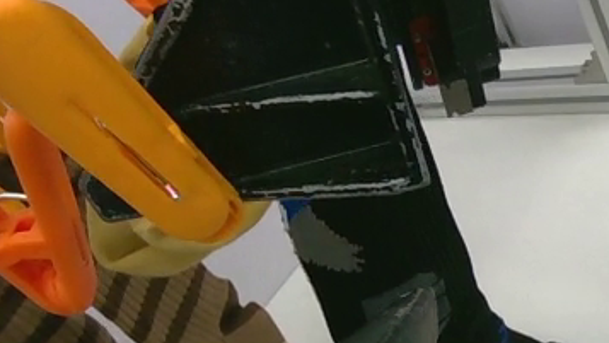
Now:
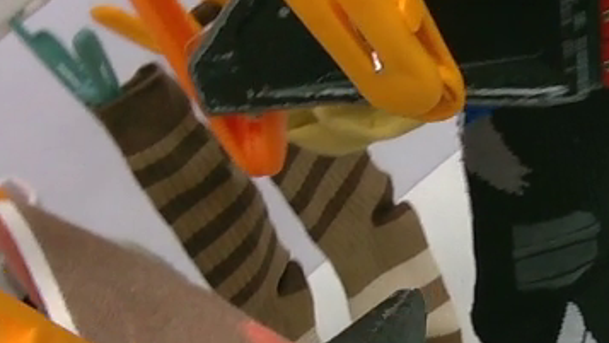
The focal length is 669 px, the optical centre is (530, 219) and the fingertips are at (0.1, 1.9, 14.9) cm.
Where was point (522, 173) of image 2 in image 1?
[354, 251]
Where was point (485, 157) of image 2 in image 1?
[315, 245]
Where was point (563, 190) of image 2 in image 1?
[399, 257]
